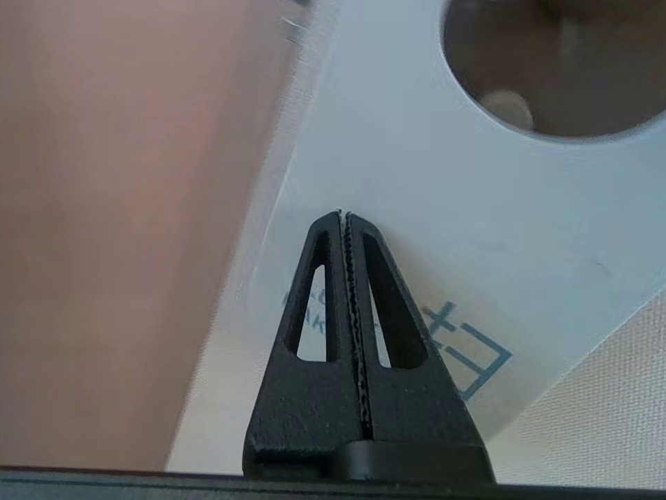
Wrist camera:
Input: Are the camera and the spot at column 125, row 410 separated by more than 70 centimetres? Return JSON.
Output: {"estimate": false}
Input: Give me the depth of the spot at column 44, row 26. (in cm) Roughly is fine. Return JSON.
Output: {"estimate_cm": 26}
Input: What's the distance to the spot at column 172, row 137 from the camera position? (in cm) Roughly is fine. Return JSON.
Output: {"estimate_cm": 25}
